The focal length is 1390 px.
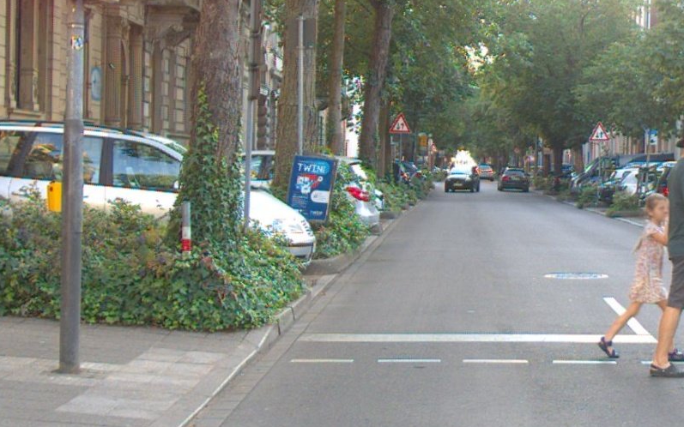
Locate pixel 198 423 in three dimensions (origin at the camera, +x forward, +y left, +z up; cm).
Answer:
(829, 83, -117)

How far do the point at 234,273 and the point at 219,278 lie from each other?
0.32 m

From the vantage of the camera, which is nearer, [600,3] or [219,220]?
[219,220]

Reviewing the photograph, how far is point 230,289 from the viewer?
12.0m

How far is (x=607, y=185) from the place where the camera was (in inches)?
1922

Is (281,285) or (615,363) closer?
(615,363)

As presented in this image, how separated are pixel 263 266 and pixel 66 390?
463cm

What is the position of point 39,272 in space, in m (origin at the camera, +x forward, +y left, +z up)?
(12.04, 2.54, -0.47)

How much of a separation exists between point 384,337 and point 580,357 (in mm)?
2000

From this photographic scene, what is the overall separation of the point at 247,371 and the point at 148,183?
25.6 ft

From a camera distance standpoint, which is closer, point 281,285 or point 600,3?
point 281,285

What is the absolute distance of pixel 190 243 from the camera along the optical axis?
39.4 ft

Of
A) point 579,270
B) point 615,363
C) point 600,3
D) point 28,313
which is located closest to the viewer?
point 615,363

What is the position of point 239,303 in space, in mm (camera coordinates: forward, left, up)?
(11956, 859, -732)

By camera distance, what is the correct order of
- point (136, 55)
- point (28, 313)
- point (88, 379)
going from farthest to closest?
point (136, 55)
point (28, 313)
point (88, 379)

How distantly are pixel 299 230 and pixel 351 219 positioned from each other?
13.4 feet

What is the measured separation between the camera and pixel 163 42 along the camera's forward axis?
123 ft

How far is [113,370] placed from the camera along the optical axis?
32.2ft

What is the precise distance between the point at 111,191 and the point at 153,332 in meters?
4.94

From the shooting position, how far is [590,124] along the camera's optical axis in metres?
66.2

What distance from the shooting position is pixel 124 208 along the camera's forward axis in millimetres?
14837

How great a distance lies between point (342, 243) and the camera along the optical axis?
19.9 metres

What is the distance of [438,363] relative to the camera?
10.5 m
